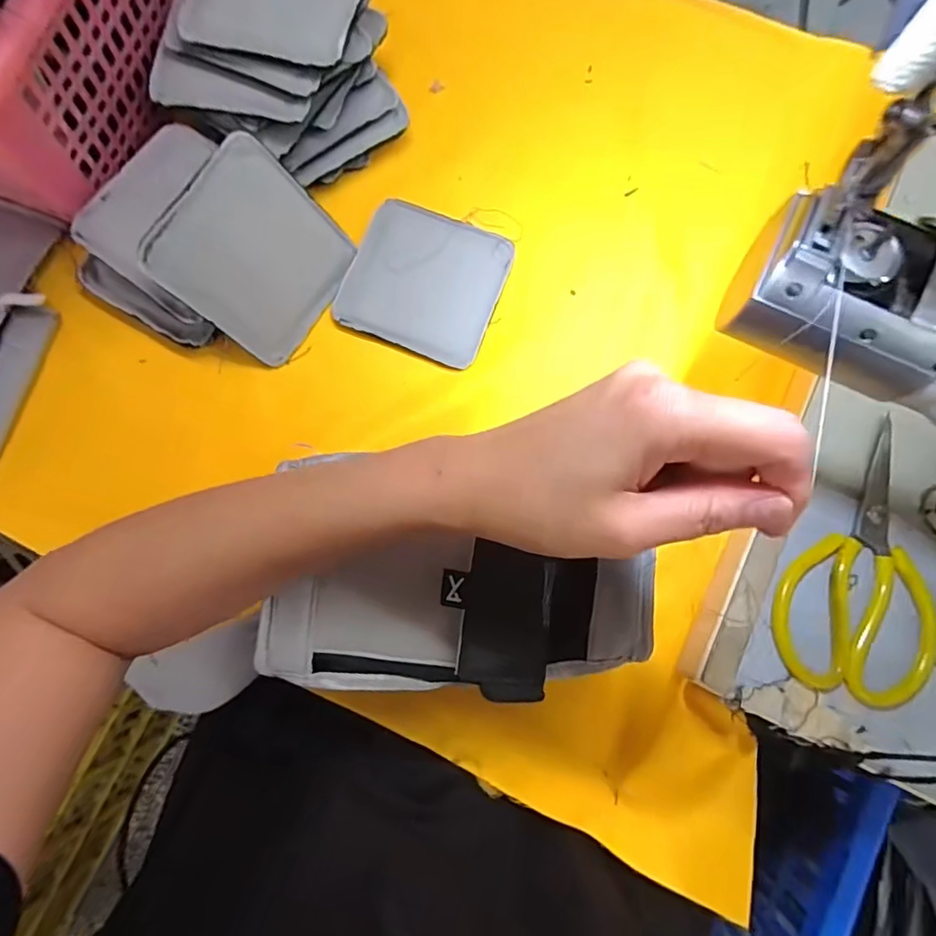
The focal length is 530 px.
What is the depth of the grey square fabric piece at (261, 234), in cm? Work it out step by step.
Opposite edges: (183, 193), (328, 306)
Physical size ≈ 14.6 cm
Size in pixels = sqrt((328 - 183)^2 + (306 - 193)^2) = 184 px
Depth = focal length * physical size / size in pixels = 530 * 14.6 / 184 = 42.1 cm
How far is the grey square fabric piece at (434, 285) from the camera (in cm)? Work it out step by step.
Opposite edges: (355, 255), (494, 309)
Physical size ≈ 13.0 cm
Size in pixels = sqrt((494 - 355)^2 + (309 - 255)^2) = 149 px
Depth = focal length * physical size / size in pixels = 530 * 13.0 / 149 = 46.2 cm
